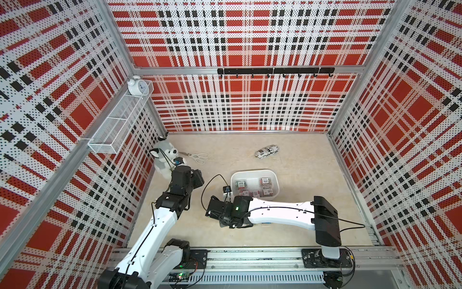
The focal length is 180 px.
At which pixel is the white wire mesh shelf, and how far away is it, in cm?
(110, 138), 69.4 cm
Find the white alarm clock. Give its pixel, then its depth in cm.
(136, 86), 81.0 cm
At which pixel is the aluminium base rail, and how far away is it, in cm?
(233, 258), 76.0 cm
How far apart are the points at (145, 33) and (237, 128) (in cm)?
73.4
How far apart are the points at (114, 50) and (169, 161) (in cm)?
58.6
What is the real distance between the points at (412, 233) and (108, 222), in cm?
124.0
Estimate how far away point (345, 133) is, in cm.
113.6
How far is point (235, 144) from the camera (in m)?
1.184
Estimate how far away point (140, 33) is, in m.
0.798
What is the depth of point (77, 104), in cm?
61.2
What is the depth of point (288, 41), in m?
0.826
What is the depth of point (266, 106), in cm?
113.8
